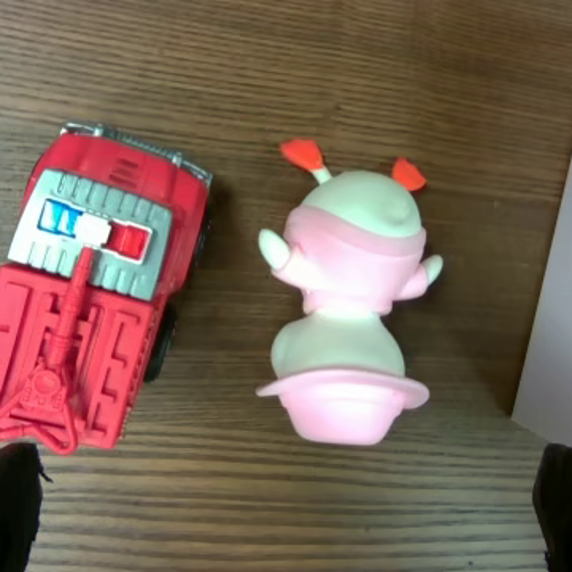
- Swinging the camera right or left would put the red car at 77,323 closer to the centre of view. Which is it?
A. left B. right
- A
- If a vertical line swept across the image from right to left, which would it hit last: the pink toy at 345,255 or the red car at 77,323?
A. the red car B. the pink toy
- A
